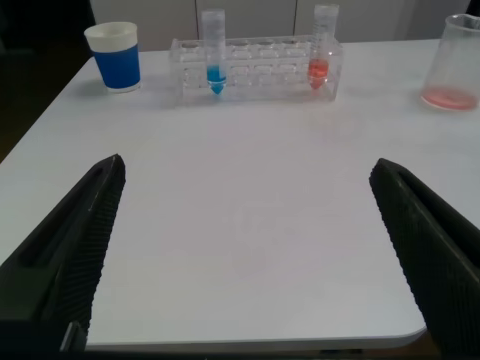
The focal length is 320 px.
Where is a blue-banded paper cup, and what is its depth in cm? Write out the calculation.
Location: (110, 36)
Opposite edges: (109, 23), (115, 92)
Span in the image = √((115 − 109)² + (92 − 23)²) = 69 px
Actual span ≈ 10.5 cm
Distance = focal length × actual span / span in the image = 320 × 10.5 / 69 = 48.7 cm
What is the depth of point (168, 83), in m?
0.54
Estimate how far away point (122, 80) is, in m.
0.51
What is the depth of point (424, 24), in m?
1.14
